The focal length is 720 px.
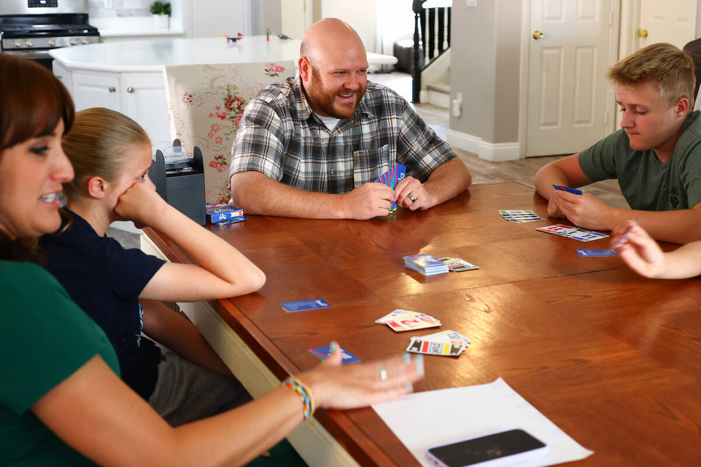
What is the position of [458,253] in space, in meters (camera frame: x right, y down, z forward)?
(0.25, 0.05, 1.66)

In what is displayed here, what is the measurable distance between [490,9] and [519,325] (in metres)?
4.97

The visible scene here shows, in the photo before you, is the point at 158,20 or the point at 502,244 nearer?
the point at 502,244

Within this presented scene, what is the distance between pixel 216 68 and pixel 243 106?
0.17 meters

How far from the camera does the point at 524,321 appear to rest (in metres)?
1.26

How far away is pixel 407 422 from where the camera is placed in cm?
95

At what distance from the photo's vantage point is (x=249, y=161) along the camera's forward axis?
7.02 ft

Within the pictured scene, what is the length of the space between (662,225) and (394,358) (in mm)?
949

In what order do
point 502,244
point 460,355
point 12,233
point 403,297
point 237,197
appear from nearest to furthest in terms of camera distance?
point 12,233 → point 460,355 → point 403,297 → point 502,244 → point 237,197

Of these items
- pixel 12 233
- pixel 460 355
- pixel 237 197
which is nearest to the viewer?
pixel 12 233

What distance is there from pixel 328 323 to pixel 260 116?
1.12 metres

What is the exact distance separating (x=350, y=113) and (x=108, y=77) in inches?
82.5

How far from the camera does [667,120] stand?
1874 millimetres

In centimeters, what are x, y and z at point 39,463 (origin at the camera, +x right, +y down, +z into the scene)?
(-42, 31, 97)

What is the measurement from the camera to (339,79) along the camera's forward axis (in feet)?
7.41

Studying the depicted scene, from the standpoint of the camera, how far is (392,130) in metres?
2.46

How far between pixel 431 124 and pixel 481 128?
149 centimetres

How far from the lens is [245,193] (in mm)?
2053

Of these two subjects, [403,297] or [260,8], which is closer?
[403,297]

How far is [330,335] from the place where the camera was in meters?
1.21

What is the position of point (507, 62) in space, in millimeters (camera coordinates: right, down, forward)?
(1274, -1388, 5816)

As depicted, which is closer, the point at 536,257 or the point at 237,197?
the point at 536,257

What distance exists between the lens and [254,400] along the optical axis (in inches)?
39.9
